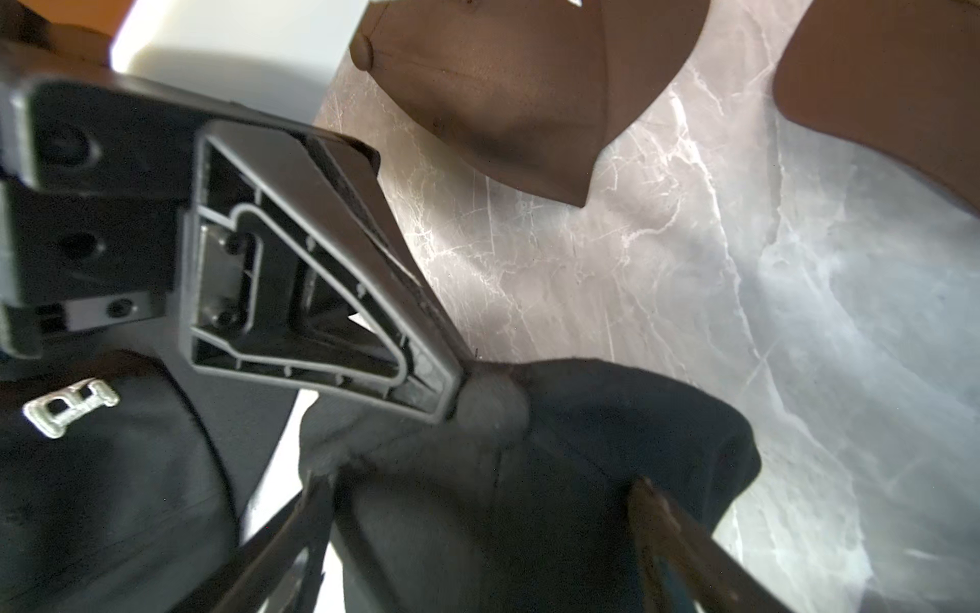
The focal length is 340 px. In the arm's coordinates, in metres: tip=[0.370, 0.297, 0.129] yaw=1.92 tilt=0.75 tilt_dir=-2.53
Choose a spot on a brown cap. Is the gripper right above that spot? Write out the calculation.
Brown cap: at (525, 79)
Where the gripper would land: (481, 495)
Offset right in the image ~ 0.011 m
Offset up in the image ~ 0.173 m
Image right, in the arm's axes = (cos(yaw), sin(yaw)) = (cos(1.92), sin(1.92)) = (-0.342, 0.940)
Image up, in the arm's axes = (-sin(yaw), cos(yaw)) = (-0.940, -0.342)
Move = offset right * image right + offset up * image up = 0.011 * (-0.342, 0.940) + 0.173 * (-0.940, -0.342) = (-0.166, -0.049) m
New position = tip + move = (0.370, 0.297) + (-0.166, -0.049) = (0.204, 0.248) m
Length of the move = sqrt((-0.166)**2 + (-0.049)**2) = 0.173 m
Lined up (within 0.02 m)? 0.173 >= 0.02, so no
